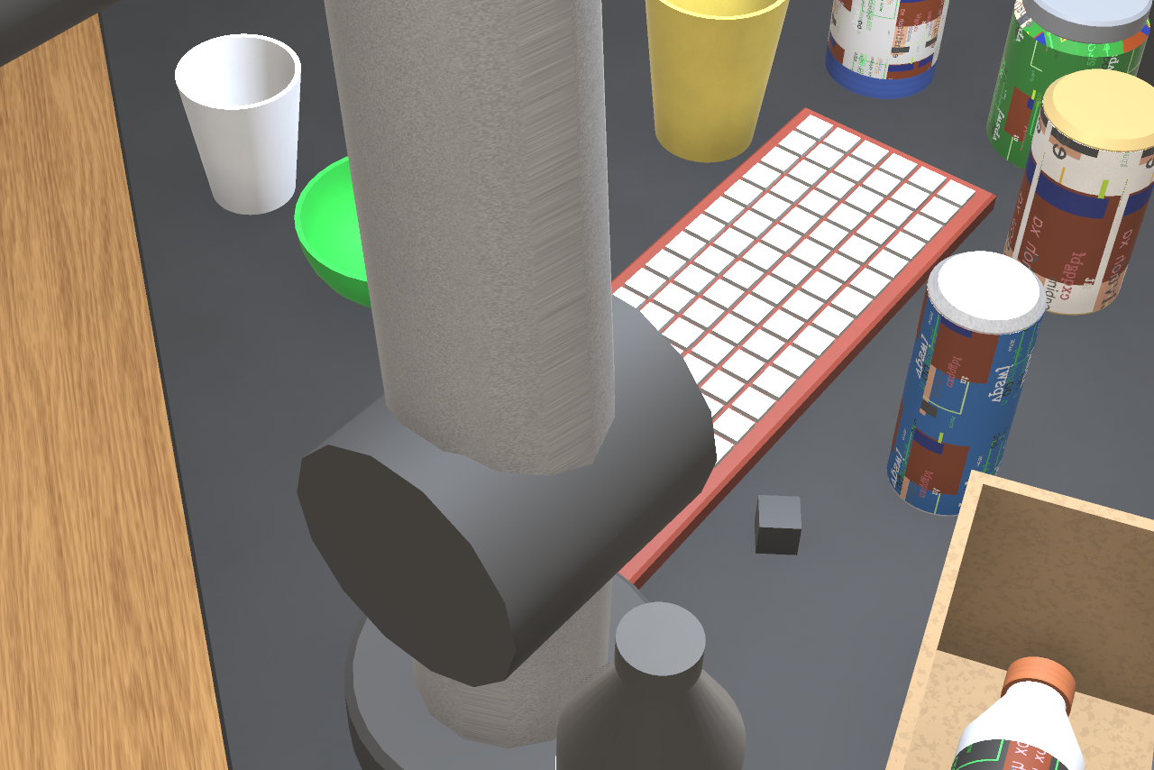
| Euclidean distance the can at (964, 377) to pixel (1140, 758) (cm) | 18.4 |
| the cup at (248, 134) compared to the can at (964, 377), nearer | can |
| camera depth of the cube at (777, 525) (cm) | 86.8 |
